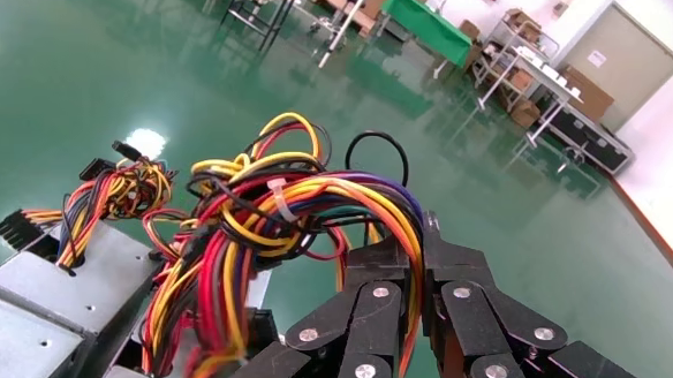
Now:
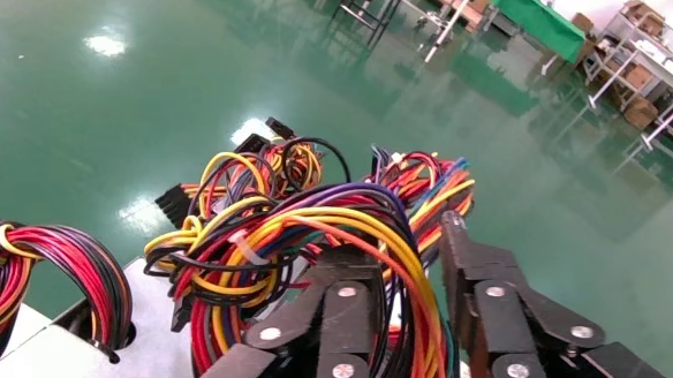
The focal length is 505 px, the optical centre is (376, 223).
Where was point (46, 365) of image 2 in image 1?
out of view
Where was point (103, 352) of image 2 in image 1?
out of view
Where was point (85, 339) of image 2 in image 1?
out of view
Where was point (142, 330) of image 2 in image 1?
out of view
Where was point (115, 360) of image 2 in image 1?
out of view
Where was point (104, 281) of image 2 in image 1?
out of view
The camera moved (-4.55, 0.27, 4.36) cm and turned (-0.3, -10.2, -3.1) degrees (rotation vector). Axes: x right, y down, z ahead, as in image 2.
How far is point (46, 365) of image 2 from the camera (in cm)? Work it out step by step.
In image 1: out of view, so can't triangulate
Depth by eye ~ 18.5 cm
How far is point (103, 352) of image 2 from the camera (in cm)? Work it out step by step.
In image 1: out of view, so can't triangulate
Depth by eye ~ 19.7 cm
